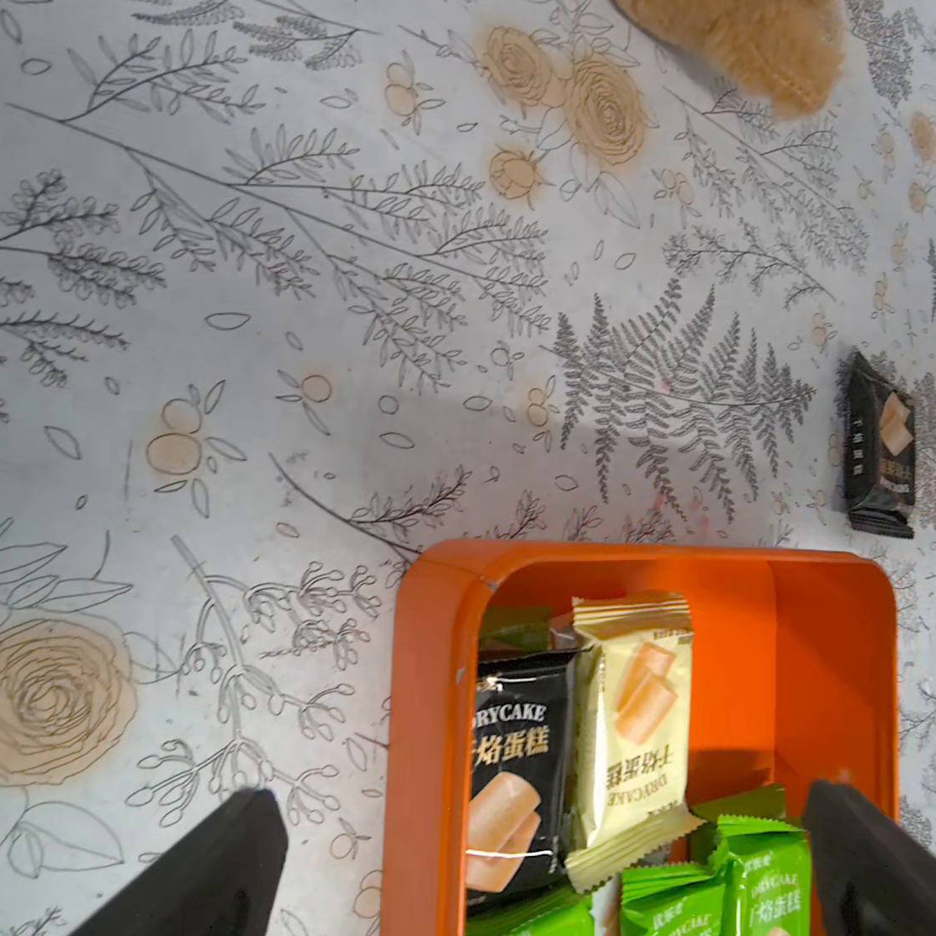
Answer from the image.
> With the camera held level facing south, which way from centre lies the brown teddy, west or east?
West
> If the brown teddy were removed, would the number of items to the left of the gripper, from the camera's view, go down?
No
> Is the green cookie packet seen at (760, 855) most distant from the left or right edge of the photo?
Left
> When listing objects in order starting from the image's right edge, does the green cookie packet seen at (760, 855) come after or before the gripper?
Before
